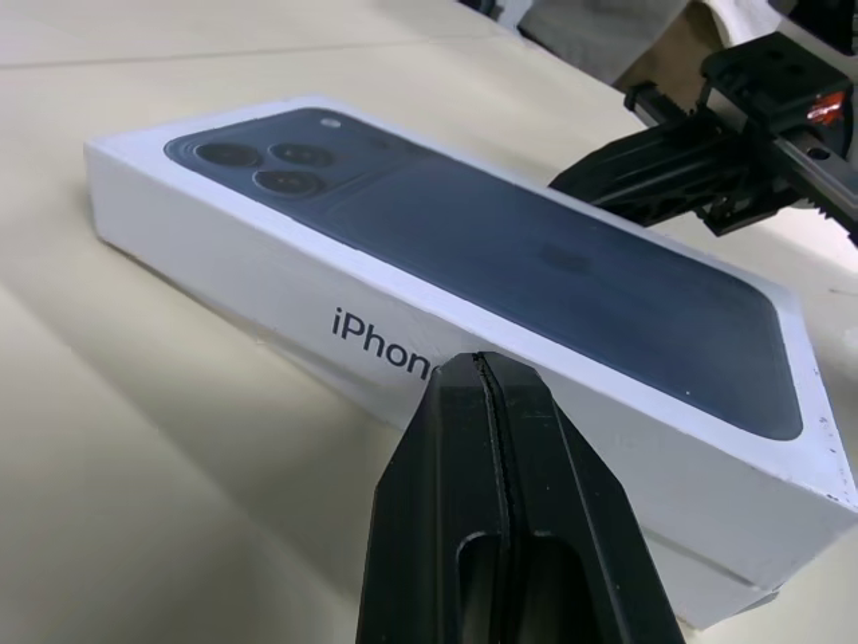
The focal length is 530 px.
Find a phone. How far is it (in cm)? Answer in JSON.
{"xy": [546, 244], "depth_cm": 14.1}
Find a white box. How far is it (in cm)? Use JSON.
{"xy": [738, 506], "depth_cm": 9.3}
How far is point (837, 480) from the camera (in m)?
0.09
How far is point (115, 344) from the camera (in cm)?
11.7
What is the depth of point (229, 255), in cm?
12.0
